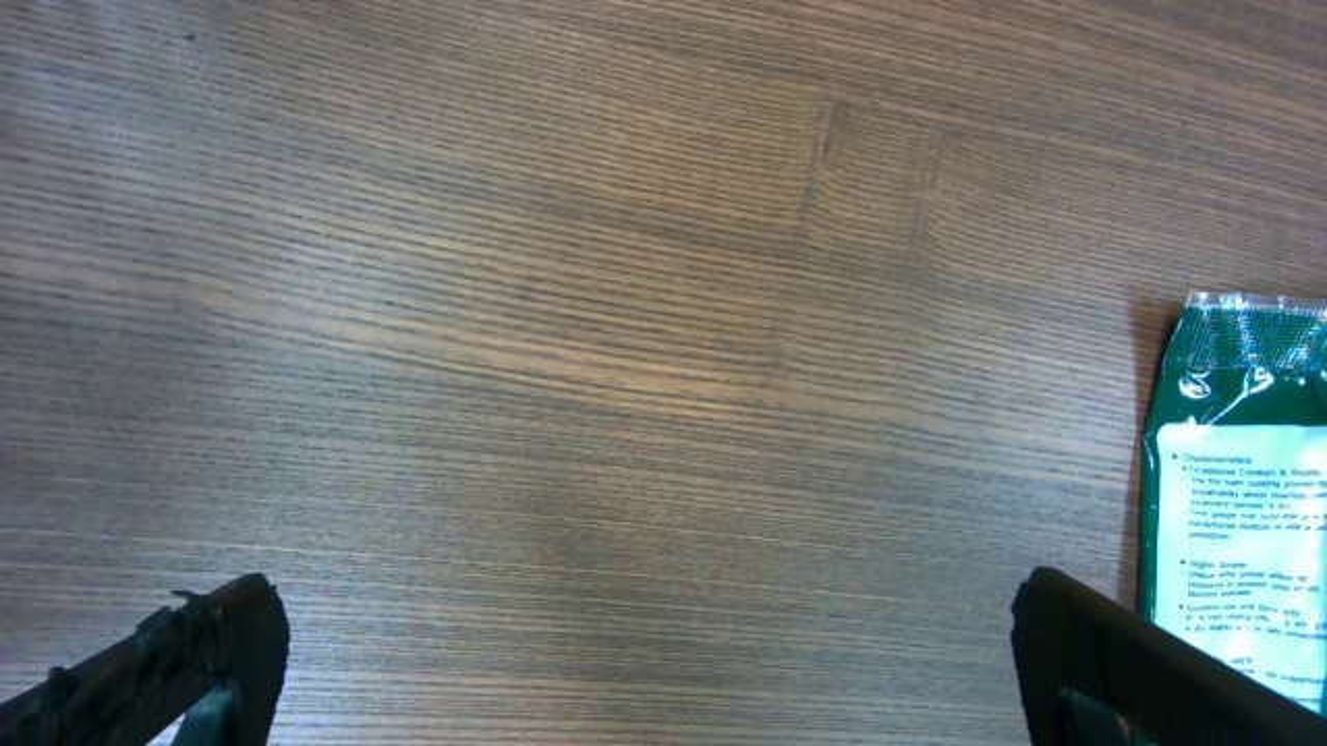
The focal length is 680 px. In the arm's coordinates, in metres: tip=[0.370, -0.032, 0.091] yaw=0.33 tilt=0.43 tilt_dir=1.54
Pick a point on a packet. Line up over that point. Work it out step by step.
Packet: at (1232, 525)
Where the gripper would land: (606, 469)
Error right in the image ≈ 0.221 m
Error up in the image ≈ -0.027 m
Image right, in the arm's axes = (cos(yaw), sin(yaw)) = (cos(0.33), sin(0.33)) = (0.946, 0.324)
Image up, in the arm's axes = (-sin(yaw), cos(yaw)) = (-0.324, 0.946)
Move = error right × image right + error up × image up = 0.221 × (0.946, 0.324) + (-0.027) × (-0.324, 0.946) = (0.218, 0.046) m
Goal = tip + move = (0.370, -0.032) + (0.218, 0.046) = (0.588, 0.014) m
Length of the move = √(0.218² + 0.046²) = 0.223 m
Lined up to begin with (within 0.02 m)? 0.223 ≥ 0.02, so no
